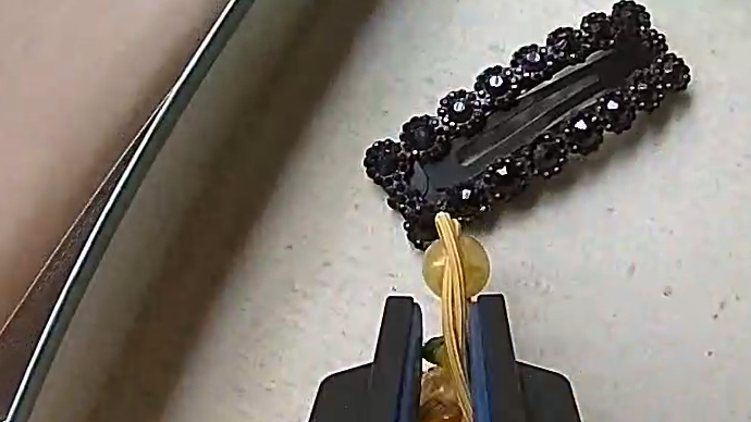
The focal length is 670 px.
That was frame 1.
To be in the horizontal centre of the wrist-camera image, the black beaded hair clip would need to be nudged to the left.
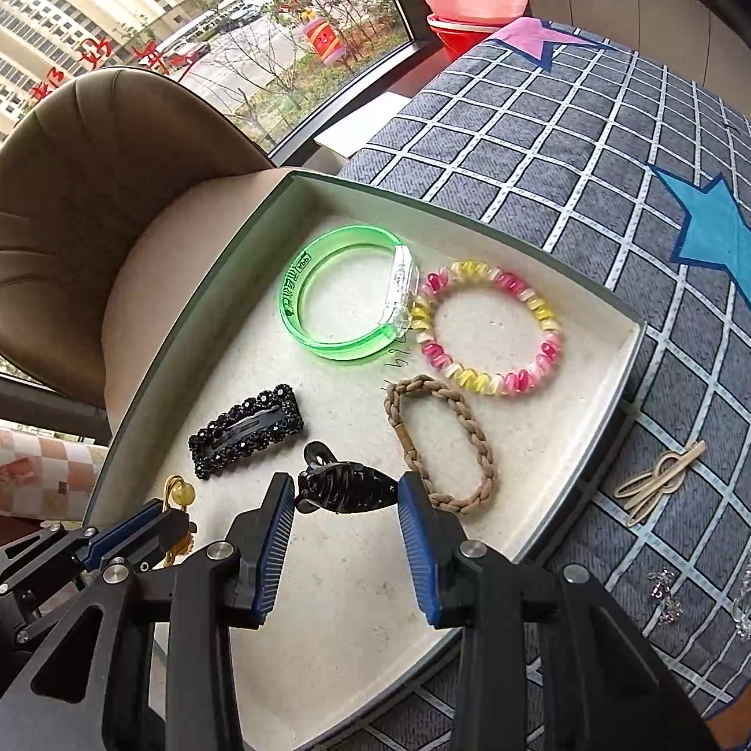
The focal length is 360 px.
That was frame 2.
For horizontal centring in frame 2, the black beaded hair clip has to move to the right.
